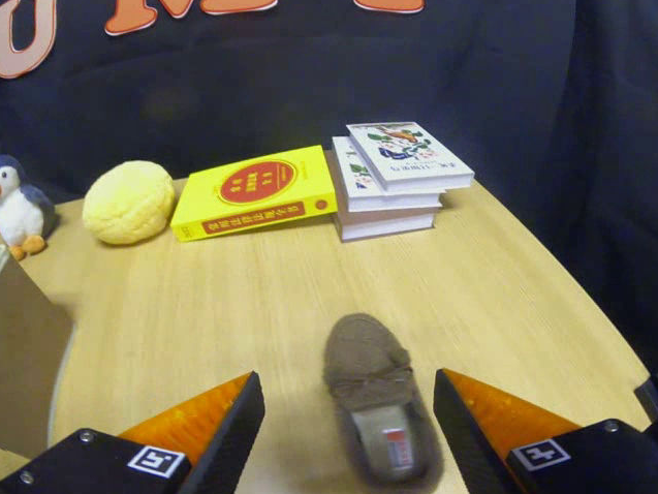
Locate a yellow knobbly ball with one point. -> column 128, row 203
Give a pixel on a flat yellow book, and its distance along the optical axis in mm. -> column 253, row 191, 531 mm
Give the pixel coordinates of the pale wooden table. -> column 255, row 300
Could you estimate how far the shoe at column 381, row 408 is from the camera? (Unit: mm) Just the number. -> 238
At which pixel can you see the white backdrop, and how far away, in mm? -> Can't see any white backdrop.
